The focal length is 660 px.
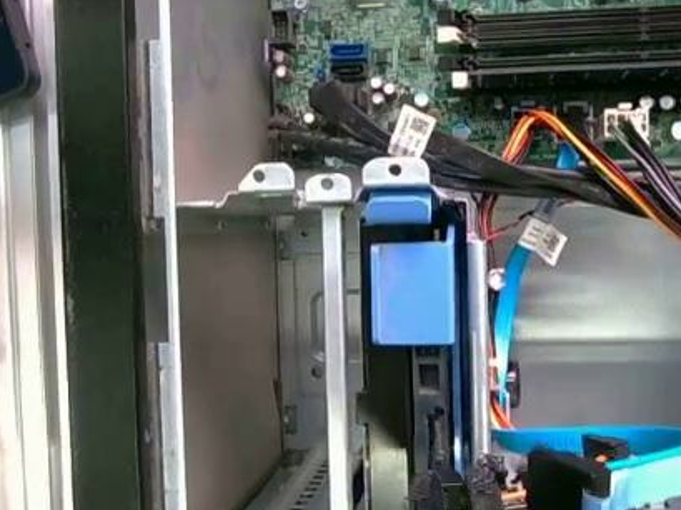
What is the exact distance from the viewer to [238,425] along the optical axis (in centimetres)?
27.3

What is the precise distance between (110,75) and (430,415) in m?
0.118

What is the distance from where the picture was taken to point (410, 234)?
17.3cm

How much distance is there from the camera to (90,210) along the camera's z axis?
0.552 ft

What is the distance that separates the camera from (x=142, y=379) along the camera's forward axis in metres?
0.170

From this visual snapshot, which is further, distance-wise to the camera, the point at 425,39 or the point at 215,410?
the point at 425,39

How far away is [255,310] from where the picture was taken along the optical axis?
304 mm

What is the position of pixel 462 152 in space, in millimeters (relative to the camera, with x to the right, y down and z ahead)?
(44, -37, 235)

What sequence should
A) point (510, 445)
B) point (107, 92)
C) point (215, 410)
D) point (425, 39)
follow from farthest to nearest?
point (425, 39)
point (215, 410)
point (510, 445)
point (107, 92)

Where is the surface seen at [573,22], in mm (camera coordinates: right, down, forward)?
(104, -104, 282)

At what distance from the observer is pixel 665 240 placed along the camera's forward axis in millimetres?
299

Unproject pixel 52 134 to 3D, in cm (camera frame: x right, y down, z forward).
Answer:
(-15.2, -6.4, 36.5)

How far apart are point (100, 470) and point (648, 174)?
206mm

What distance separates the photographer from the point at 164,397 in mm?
174

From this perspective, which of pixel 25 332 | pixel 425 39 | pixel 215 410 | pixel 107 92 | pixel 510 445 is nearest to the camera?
pixel 107 92

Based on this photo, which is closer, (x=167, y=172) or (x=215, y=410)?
(x=167, y=172)

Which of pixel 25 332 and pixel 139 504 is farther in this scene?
pixel 25 332

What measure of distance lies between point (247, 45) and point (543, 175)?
0.142m

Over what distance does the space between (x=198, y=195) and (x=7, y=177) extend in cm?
18.3

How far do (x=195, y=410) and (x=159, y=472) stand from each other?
60mm

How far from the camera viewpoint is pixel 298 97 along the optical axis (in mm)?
316

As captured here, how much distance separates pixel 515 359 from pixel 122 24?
0.232 metres

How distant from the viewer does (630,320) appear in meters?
0.305
